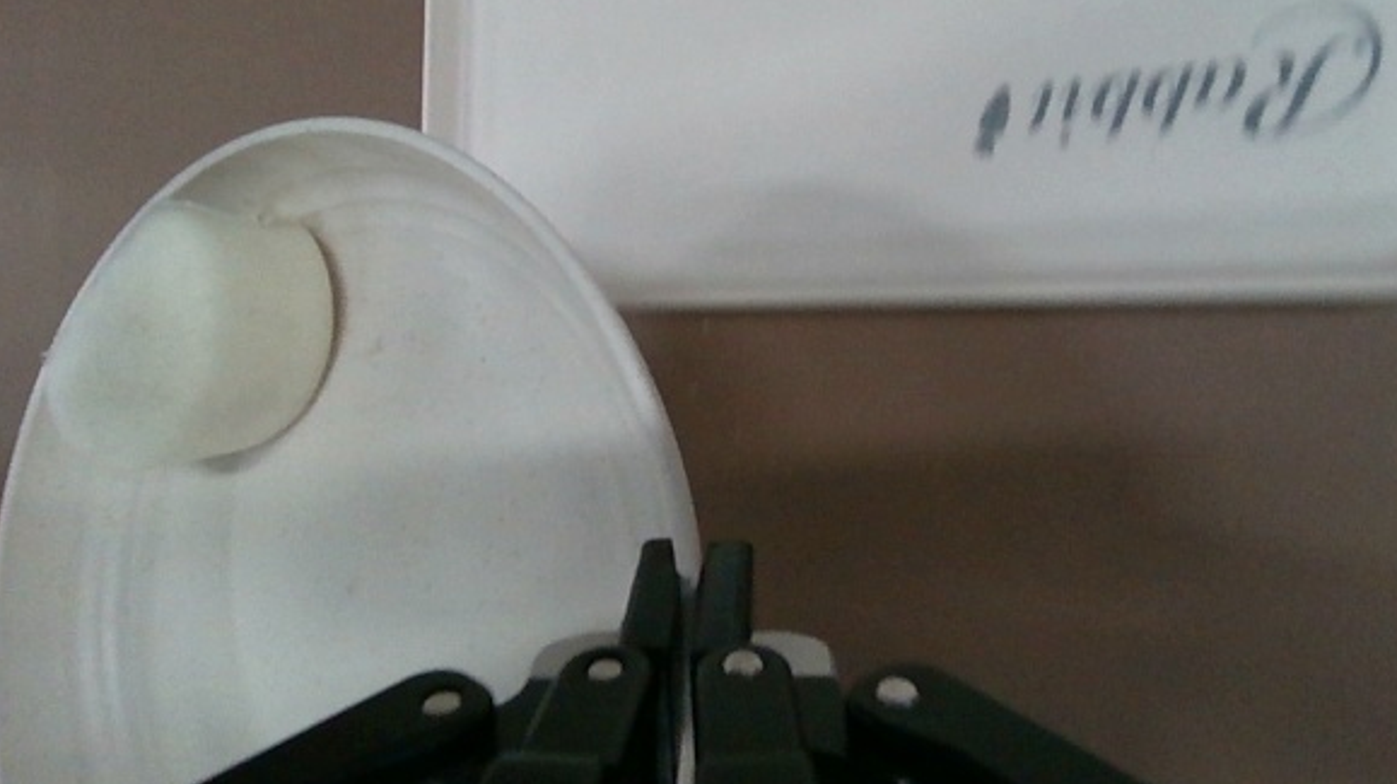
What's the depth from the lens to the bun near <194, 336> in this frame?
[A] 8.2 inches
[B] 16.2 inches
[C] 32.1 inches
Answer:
[A] 8.2 inches
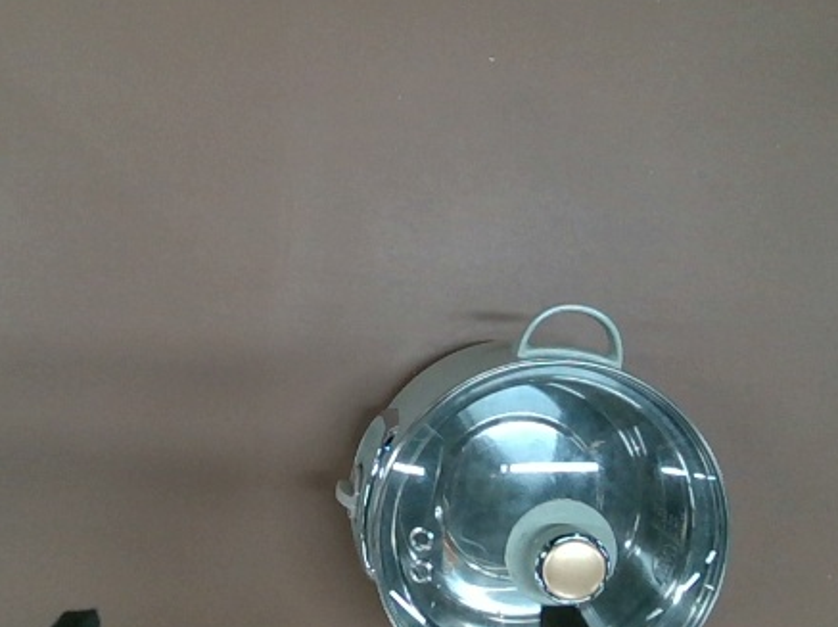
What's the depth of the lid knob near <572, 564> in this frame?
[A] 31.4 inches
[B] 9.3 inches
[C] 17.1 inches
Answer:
[C] 17.1 inches
